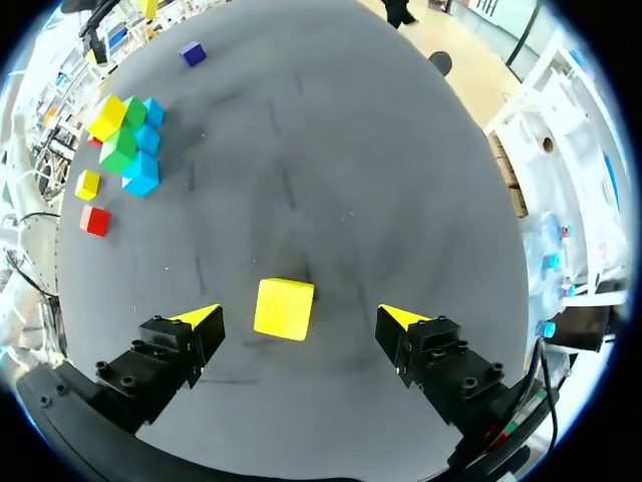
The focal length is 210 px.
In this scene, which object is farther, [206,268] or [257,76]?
[257,76]

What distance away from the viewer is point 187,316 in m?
0.078

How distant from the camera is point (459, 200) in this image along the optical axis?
143 millimetres

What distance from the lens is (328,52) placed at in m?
0.184

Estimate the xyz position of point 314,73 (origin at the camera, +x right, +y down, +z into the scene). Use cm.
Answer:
(0.8, -16.8, 17.7)

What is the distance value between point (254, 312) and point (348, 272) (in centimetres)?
7.2

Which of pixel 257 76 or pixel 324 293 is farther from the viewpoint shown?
pixel 257 76

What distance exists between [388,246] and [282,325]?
0.089 m

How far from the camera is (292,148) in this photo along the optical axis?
0.529 feet

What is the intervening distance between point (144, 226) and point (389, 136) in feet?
0.785

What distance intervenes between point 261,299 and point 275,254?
0.136 ft

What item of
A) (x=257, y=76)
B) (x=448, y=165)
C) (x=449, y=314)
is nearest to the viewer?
(x=449, y=314)

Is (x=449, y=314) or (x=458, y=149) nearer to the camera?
(x=449, y=314)

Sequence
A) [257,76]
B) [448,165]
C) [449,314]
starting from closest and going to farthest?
[449,314] < [448,165] < [257,76]

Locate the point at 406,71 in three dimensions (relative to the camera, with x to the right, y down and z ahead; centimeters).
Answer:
(11.5, -18.8, 17.2)

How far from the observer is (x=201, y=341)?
0.241 ft

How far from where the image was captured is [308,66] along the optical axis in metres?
0.180

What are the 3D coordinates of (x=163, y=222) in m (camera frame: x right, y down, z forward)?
(-0.130, -0.010, 0.160)

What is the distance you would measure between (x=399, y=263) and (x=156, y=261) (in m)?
0.200

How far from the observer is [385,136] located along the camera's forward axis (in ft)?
0.517

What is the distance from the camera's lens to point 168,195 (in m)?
0.164

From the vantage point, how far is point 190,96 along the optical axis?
18.9 cm

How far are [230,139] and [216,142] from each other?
0.048ft
